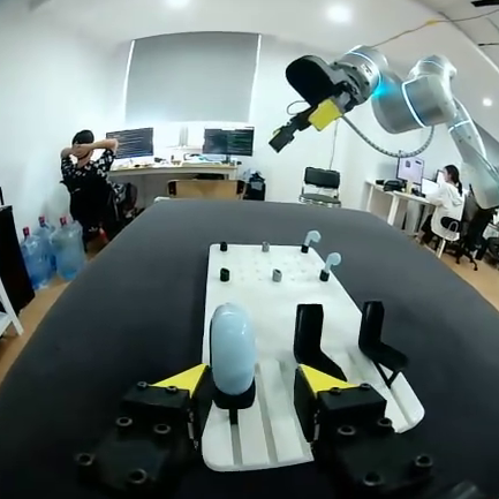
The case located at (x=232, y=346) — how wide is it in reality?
Probably around 2.5 centimeters.
